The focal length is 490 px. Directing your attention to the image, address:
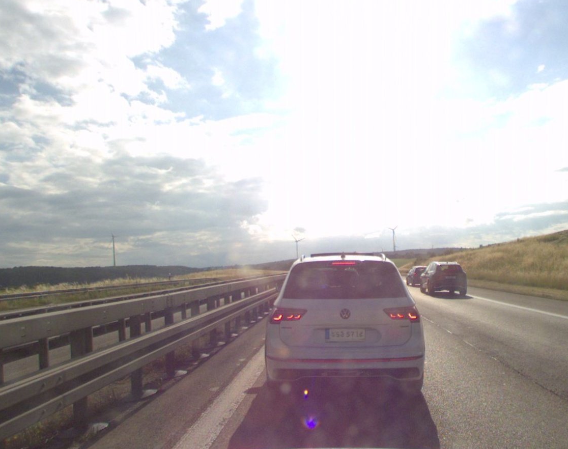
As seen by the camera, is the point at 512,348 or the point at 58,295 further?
the point at 58,295

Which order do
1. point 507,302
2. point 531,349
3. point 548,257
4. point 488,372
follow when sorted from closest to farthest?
point 488,372 < point 531,349 < point 507,302 < point 548,257

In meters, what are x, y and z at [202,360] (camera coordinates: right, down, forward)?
(-1.37, 2.31, 8.46)

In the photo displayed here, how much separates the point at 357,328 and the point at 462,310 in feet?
38.2

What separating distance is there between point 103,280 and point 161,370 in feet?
101

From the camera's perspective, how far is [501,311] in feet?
48.2

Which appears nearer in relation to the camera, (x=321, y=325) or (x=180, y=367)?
(x=321, y=325)

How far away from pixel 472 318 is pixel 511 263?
41.0 meters

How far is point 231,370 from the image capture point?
7.22 metres

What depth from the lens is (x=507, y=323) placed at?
11.9 metres

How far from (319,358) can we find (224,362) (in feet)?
10.8

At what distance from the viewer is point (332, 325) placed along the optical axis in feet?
16.8

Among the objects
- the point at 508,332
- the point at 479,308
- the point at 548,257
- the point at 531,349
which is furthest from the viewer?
the point at 548,257

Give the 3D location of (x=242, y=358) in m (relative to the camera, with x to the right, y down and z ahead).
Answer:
(-0.67, 2.23, 8.25)

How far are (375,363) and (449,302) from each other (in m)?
15.1

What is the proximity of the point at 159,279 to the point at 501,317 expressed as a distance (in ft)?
133

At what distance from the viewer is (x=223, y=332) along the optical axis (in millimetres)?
12464

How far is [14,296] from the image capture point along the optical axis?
25.9m

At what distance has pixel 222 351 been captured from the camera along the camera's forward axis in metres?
9.33

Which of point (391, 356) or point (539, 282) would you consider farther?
point (539, 282)

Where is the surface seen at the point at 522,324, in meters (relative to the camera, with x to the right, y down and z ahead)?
(5.82, 2.40, 11.40)

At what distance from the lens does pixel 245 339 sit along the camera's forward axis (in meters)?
10.5

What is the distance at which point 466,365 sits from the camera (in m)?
6.93
